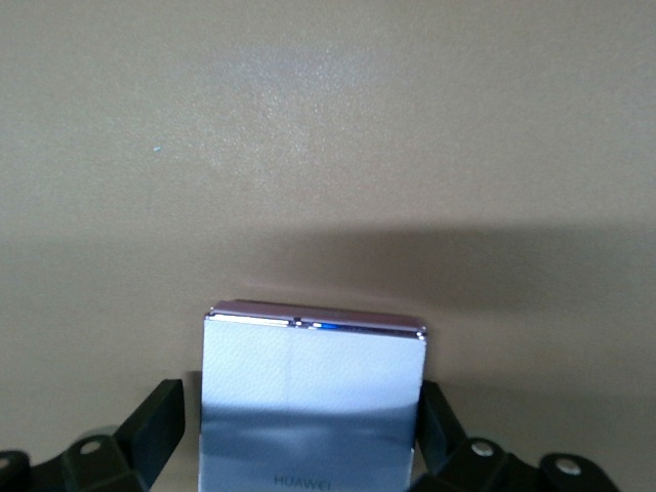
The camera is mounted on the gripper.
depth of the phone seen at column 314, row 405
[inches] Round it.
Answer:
5 inches
